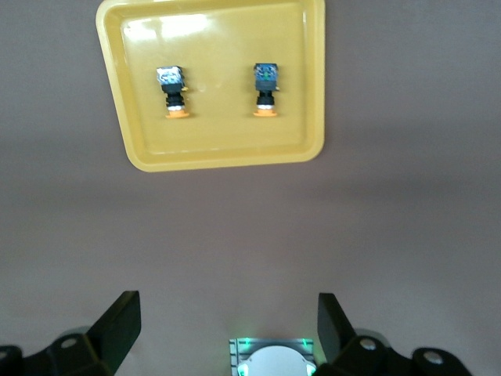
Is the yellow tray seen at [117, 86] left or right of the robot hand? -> Left, as far as I can tell.
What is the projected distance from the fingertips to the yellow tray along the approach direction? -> Around 33.6cm forward.
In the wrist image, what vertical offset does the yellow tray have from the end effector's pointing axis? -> Go 18.4cm up.
